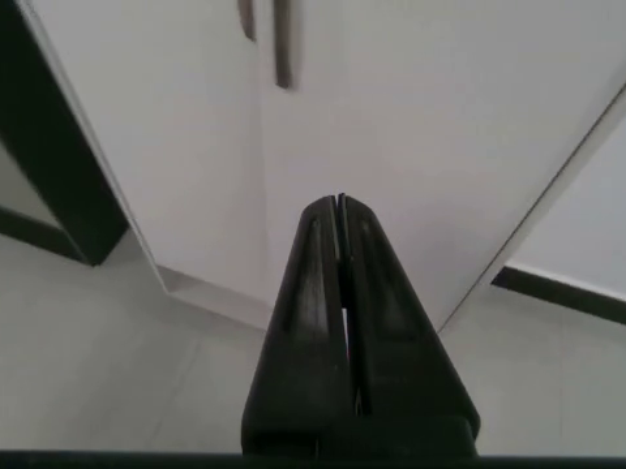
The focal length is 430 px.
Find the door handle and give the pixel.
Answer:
(282, 47)

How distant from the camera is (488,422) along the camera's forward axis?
0.719 meters

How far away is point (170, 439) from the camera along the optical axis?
714mm

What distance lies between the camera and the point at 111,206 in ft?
2.874

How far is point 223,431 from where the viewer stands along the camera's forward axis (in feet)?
2.357

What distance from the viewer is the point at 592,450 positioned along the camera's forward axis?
0.700 m

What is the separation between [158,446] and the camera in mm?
704

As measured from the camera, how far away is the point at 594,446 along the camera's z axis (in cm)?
70.3
